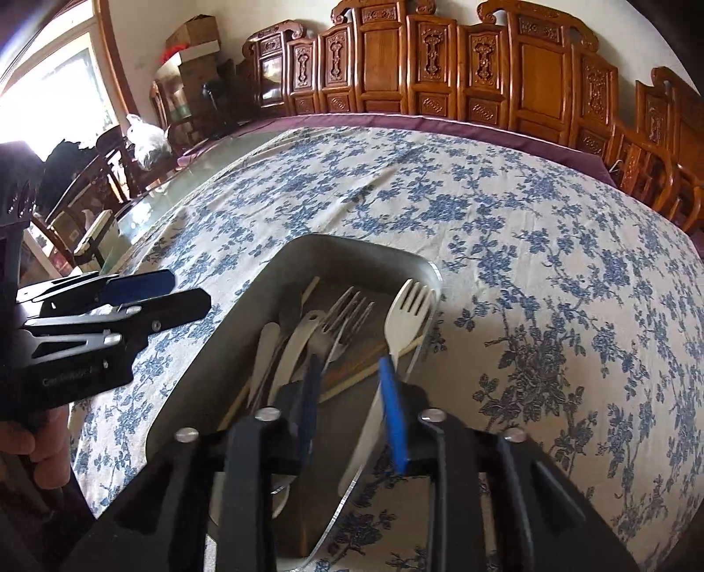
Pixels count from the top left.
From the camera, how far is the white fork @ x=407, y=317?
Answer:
Around 17.6 cm
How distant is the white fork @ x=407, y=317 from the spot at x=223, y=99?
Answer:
Around 182.5 cm
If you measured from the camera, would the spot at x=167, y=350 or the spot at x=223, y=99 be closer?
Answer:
The spot at x=167, y=350
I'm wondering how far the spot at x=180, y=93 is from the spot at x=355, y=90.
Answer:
Around 116.5 cm
